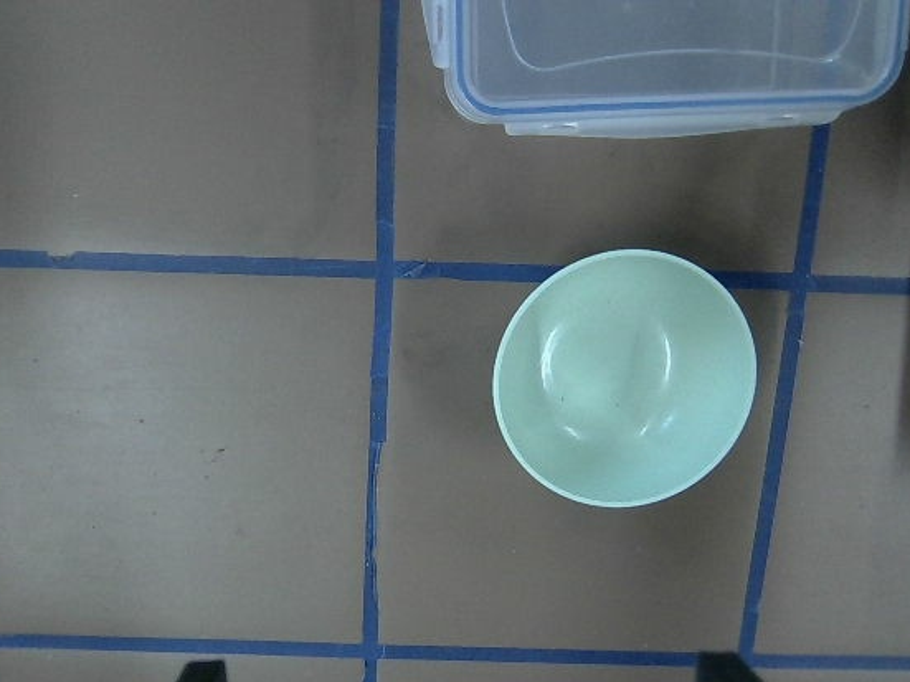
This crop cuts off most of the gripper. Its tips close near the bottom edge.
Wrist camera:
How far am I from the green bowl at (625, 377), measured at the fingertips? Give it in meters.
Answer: 0.318
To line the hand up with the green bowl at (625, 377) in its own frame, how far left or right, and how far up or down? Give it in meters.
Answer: 0.118 right, then 0.037 up
